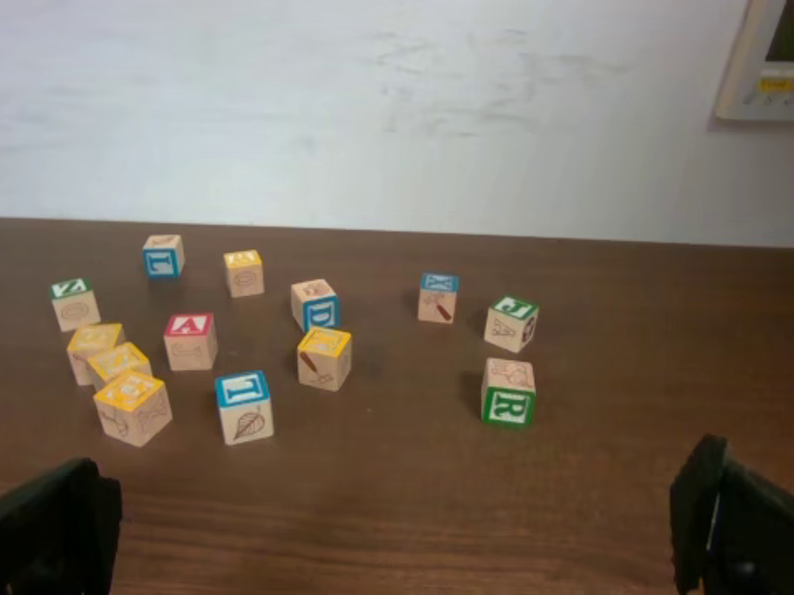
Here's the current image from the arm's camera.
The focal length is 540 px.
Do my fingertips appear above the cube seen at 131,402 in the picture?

no

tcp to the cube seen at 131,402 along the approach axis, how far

0.191 m

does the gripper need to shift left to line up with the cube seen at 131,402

yes

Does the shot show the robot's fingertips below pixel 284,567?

no

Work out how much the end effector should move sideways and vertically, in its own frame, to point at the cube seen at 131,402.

0.142 m left, then 0.119 m down

